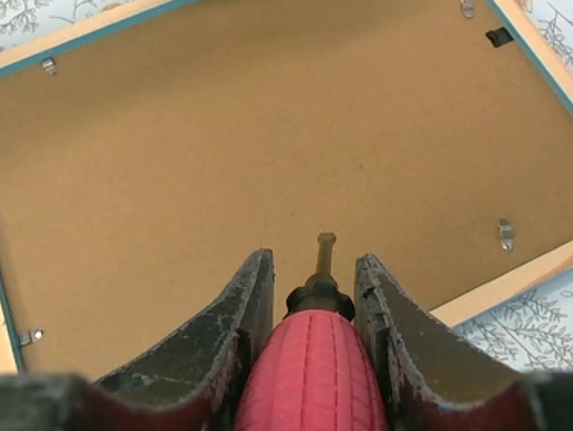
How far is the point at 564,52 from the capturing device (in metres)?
0.45

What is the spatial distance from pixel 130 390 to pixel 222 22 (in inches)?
17.50

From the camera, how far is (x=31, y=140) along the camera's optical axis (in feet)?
1.50

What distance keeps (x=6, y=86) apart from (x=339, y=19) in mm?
266

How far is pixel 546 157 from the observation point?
405mm

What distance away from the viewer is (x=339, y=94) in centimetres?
44.2

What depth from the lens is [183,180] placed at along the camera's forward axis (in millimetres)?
428

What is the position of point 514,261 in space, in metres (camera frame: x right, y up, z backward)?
(0.148, -0.030, -0.381)

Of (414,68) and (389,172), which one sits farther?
(414,68)

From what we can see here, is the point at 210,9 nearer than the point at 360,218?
No

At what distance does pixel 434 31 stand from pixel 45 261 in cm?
32.9

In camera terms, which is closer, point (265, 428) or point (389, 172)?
point (265, 428)

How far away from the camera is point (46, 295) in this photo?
40.7 centimetres

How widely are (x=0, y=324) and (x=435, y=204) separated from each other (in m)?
0.29

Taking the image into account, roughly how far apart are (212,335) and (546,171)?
0.36 meters

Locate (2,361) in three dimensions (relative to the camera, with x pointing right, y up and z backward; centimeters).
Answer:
(-17.9, -9.2, -39.1)

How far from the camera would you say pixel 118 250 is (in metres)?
0.41

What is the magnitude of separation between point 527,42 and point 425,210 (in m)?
0.16

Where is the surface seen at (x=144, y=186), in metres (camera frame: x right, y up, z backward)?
(-0.099, 0.021, -0.429)

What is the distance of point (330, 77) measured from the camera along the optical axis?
0.45 metres

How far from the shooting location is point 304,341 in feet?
0.35

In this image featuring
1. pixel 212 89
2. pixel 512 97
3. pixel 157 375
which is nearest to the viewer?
pixel 157 375

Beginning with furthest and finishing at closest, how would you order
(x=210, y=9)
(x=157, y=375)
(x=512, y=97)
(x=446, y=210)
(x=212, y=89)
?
1. (x=210, y=9)
2. (x=212, y=89)
3. (x=512, y=97)
4. (x=446, y=210)
5. (x=157, y=375)
